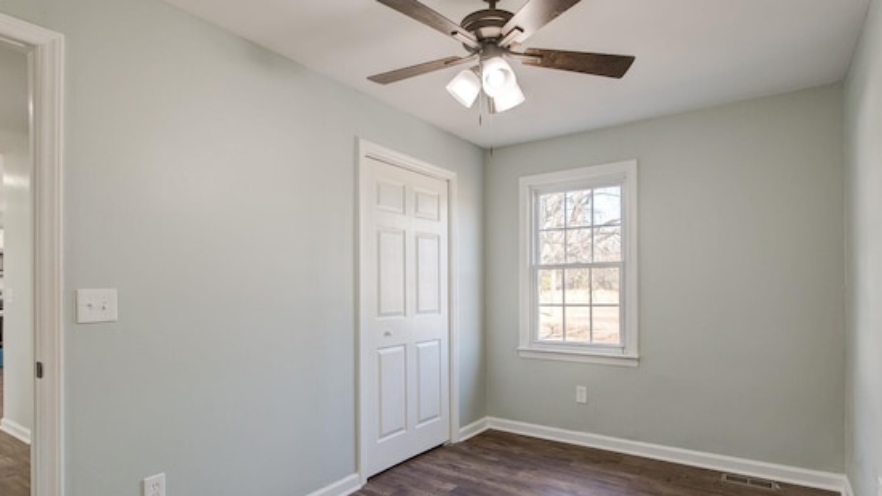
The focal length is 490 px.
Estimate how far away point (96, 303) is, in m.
1.871
